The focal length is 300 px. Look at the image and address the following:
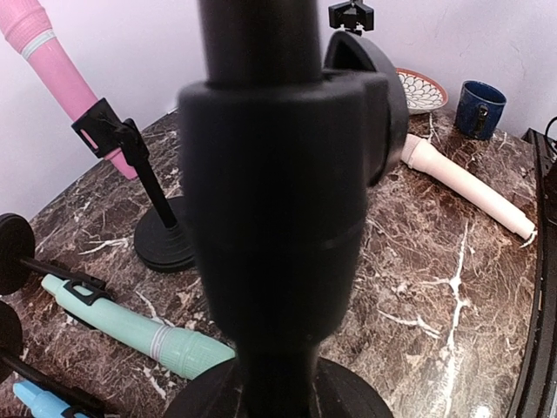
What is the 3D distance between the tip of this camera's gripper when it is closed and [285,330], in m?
0.057

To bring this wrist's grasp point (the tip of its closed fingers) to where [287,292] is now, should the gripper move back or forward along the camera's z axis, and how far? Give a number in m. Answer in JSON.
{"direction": "back", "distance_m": 0.049}

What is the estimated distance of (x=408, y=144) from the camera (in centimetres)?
38.8

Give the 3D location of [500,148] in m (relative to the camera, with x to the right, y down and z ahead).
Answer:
(0.431, -0.116, 0.438)

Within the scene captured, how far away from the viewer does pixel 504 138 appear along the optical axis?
459 mm

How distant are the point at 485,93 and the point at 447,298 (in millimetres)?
425

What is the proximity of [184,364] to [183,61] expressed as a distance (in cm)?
60.6

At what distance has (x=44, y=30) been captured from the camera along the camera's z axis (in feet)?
0.574

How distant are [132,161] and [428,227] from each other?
1.127 ft

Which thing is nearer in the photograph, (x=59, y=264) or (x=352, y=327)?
(x=352, y=327)

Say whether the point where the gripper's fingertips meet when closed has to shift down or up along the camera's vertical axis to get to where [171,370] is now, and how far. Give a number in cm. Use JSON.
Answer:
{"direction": "down", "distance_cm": 8.7}

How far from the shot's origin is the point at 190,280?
320 millimetres

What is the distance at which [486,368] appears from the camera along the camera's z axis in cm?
21.4

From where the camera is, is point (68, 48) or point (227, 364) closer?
point (227, 364)

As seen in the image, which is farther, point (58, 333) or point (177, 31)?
point (177, 31)

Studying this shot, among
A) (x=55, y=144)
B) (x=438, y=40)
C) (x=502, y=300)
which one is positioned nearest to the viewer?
(x=502, y=300)

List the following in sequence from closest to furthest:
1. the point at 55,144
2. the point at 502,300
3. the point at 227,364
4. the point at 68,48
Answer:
the point at 227,364, the point at 502,300, the point at 68,48, the point at 55,144

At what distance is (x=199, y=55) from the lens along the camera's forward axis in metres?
0.623

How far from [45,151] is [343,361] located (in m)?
0.556

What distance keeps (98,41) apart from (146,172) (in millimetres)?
355

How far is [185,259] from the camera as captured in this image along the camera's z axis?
0.323 meters

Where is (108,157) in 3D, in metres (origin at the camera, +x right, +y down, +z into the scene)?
(-0.159, -0.052, 0.259)

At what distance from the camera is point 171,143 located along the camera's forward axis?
0.508 metres

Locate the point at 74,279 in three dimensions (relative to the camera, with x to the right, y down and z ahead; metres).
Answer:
(-0.213, 0.075, 0.269)

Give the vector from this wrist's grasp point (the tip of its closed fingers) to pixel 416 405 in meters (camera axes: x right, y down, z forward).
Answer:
(0.129, 0.122, 0.115)

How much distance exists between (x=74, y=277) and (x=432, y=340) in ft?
1.265

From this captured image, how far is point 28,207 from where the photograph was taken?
0.423 meters
